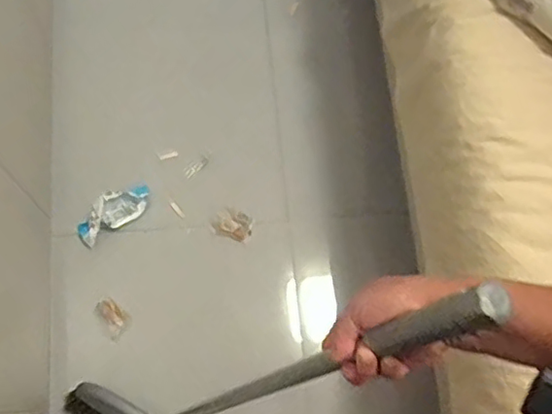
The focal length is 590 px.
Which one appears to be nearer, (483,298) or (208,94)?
(483,298)

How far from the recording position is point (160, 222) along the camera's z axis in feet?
4.421

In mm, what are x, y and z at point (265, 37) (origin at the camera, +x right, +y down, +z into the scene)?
(-29, -432, 1529)

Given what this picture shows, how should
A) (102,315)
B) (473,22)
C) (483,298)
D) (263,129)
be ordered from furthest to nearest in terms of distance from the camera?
(263,129)
(102,315)
(473,22)
(483,298)

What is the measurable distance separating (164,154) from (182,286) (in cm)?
32.2

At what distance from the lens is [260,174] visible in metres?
1.403

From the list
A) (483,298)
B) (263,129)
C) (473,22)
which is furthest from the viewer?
(263,129)

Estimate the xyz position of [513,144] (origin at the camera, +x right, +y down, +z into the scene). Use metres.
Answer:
(0.334, -0.088, 0.872)

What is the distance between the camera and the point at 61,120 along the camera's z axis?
1.437 metres

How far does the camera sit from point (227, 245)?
1.350 metres

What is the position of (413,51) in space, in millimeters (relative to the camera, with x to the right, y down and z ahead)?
(227, -259, 1021)

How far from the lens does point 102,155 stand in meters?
1.420

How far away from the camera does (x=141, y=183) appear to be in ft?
4.529

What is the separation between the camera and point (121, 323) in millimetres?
1268

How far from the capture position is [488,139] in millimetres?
882

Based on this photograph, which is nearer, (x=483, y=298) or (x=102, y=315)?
(x=483, y=298)

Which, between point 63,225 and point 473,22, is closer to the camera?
point 473,22

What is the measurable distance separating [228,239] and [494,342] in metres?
0.945

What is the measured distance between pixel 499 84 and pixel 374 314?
1.855ft

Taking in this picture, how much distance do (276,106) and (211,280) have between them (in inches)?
17.60

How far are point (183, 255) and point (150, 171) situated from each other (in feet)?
0.714

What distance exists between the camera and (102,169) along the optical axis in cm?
140.2

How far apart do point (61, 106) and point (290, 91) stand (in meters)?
0.569
